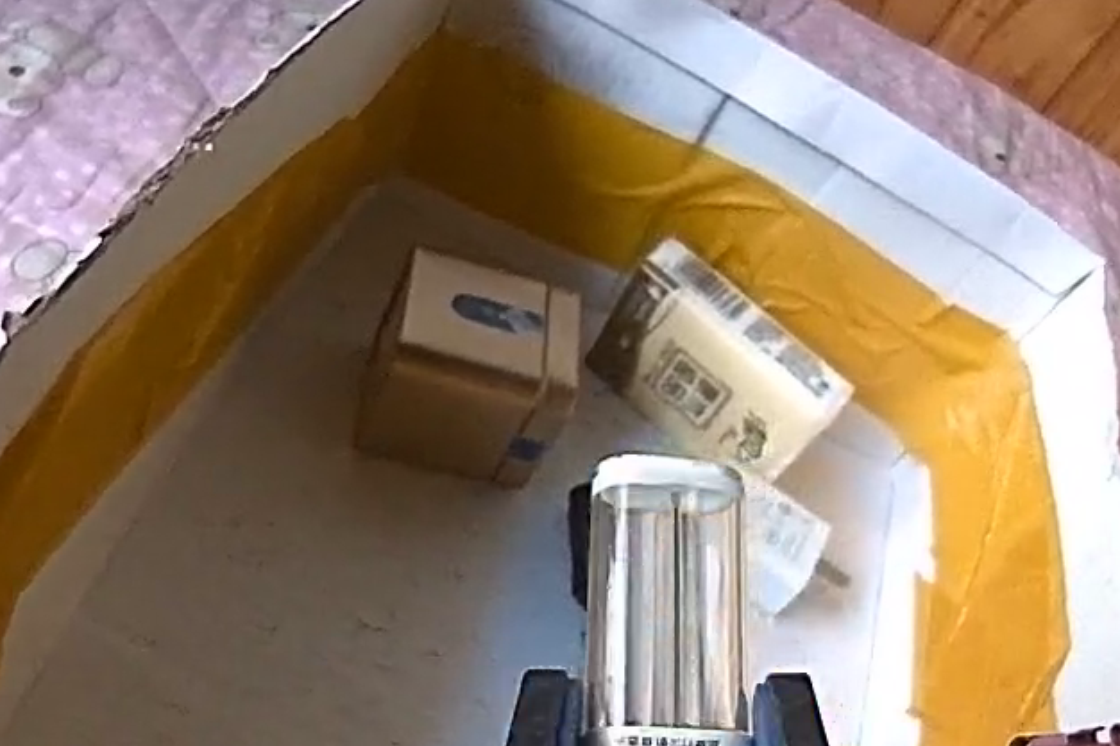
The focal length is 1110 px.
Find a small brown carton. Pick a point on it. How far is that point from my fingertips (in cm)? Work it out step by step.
Where the fingertips would meet: pixel (654, 708), depth: about 13.1 cm
Small brown carton: pixel (476, 353), depth: about 28.6 cm
Ahead = object depth - fingertip depth = 28.6 - 13.1 = 15.5 cm
Right of the fingertips: about -4.6 cm
Down from the fingertips: about -5.2 cm
Straight-line distance = sqrt(ahead^2 + right^2 + down^2) = sqrt(15.5^2 + (-4.6)^2 + (-5.2)^2) = 17.0 cm
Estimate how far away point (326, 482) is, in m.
0.29
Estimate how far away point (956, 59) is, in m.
0.67
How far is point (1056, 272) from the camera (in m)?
0.33
